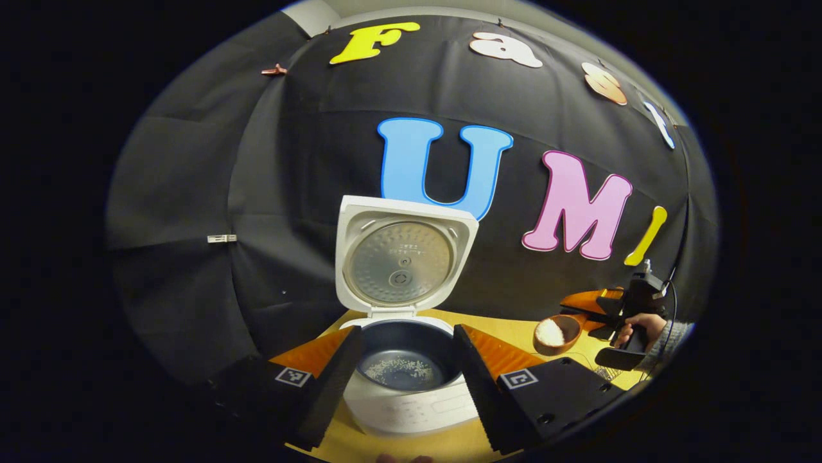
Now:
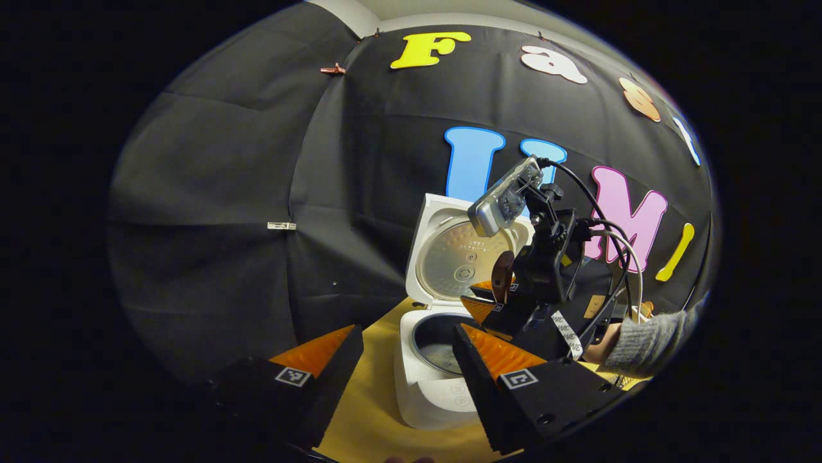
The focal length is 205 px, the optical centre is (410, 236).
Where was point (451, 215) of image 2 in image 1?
[373, 218]
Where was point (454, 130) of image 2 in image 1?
[387, 122]
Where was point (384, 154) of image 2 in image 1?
[317, 154]
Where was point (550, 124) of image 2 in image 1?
[495, 109]
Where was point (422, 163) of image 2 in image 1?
[355, 160]
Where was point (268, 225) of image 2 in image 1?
[209, 239]
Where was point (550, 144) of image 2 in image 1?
[494, 130]
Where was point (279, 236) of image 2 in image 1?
[221, 249]
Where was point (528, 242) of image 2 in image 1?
[470, 239]
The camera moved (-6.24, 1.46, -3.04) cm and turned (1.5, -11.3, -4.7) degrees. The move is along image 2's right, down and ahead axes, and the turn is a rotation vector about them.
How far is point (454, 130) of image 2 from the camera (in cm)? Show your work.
Match in image 1: (387, 122)
Lens distortion: too large to triangulate
Depth by eye: about 49.2 cm
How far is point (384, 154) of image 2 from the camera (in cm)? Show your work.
Match in image 1: (317, 154)
Lens distortion: too large to triangulate
Depth by eye: about 59.3 cm
